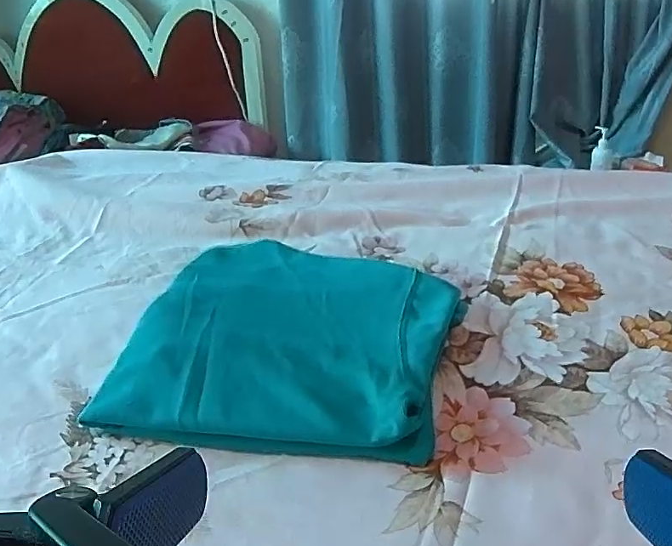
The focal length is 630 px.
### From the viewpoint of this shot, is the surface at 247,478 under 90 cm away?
Yep.

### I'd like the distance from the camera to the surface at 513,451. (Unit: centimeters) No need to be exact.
Roughly 40 cm.

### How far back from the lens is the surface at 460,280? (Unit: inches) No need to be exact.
Roughly 24 in.

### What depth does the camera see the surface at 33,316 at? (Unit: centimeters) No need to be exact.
Roughly 61 cm.

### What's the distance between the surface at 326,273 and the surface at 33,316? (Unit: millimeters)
Roughly 310 mm.

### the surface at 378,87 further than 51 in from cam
Yep.

